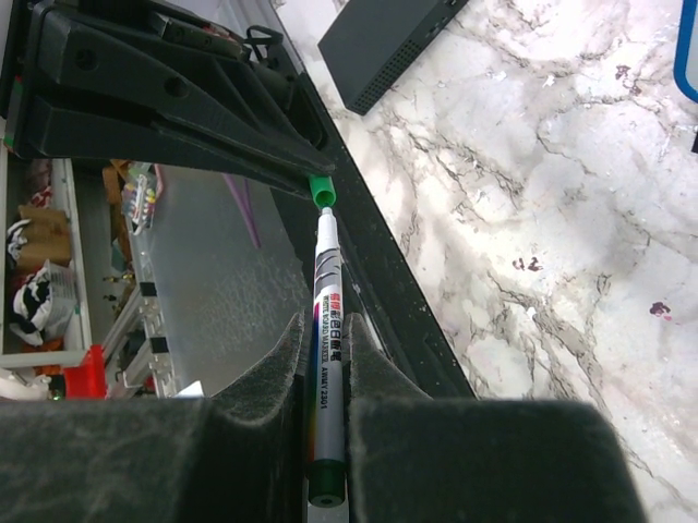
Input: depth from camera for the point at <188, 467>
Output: Roughly 1.5 inches
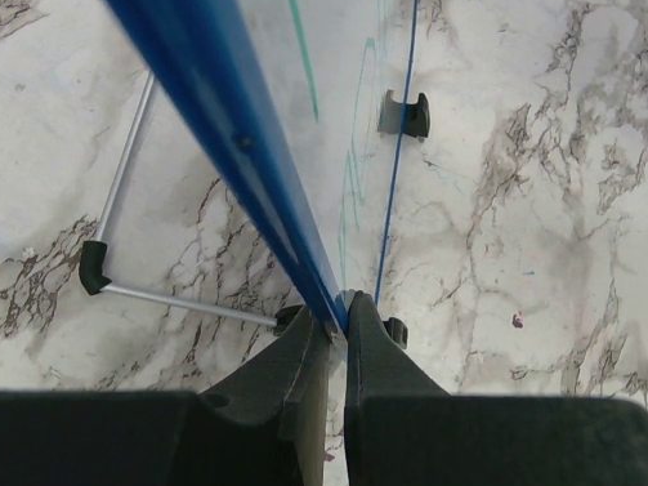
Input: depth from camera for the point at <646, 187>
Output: Roughly 15.5 inches
